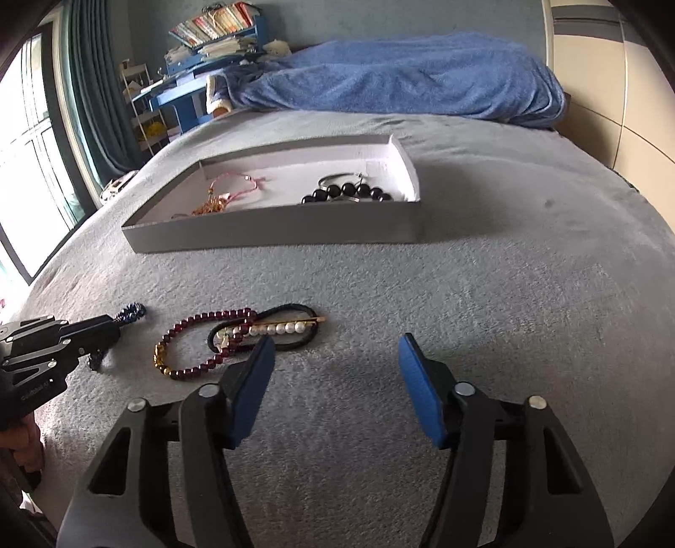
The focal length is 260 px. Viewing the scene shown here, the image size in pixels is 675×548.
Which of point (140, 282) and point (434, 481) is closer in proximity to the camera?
point (434, 481)

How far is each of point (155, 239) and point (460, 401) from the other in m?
0.264

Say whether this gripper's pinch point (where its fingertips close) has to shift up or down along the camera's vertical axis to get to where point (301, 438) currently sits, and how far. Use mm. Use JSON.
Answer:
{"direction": "down", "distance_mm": 36}

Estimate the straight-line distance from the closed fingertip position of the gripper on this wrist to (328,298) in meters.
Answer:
0.039

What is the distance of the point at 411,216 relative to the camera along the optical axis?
0.566ft

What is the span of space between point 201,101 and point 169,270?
205.2cm

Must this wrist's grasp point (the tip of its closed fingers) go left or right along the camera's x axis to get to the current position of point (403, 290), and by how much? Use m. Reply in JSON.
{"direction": "right", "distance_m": 0.042}

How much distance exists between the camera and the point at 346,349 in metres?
0.133

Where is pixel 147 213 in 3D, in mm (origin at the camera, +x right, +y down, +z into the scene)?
(-221, -74, 244)

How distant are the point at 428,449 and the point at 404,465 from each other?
1.3 cm

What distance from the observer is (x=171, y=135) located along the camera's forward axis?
1.505 meters

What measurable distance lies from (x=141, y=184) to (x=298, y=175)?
38.0 cm

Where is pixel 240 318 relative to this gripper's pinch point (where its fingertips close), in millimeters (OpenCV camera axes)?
(-60, -11, 24)

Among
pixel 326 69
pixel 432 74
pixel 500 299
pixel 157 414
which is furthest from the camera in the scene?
pixel 326 69

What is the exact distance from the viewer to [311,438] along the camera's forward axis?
10.0 centimetres

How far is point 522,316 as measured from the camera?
0.130 metres

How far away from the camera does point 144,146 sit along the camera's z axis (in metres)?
1.474

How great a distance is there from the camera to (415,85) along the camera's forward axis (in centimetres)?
66.5

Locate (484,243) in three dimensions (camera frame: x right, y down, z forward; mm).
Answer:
(121, -26, 182)

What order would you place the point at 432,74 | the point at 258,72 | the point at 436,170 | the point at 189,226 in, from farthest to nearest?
the point at 258,72
the point at 432,74
the point at 436,170
the point at 189,226

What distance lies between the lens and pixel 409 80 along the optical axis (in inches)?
26.20

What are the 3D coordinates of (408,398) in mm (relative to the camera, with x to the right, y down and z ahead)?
(35, 57, 109)

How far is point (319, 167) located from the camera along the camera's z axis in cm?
31.5

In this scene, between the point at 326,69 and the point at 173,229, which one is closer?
the point at 173,229

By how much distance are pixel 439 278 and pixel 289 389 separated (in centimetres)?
11.6

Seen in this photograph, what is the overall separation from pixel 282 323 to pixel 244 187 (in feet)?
0.744

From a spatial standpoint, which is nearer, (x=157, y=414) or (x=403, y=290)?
(x=157, y=414)
